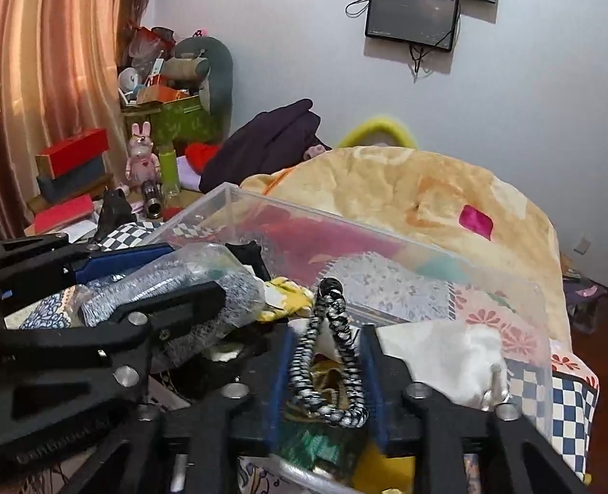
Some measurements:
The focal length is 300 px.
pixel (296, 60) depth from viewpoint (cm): 135
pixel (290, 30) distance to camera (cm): 127
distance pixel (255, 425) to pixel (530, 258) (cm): 69
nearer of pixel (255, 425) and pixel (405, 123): pixel (255, 425)
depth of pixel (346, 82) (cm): 133
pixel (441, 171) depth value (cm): 65
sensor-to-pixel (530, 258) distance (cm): 52
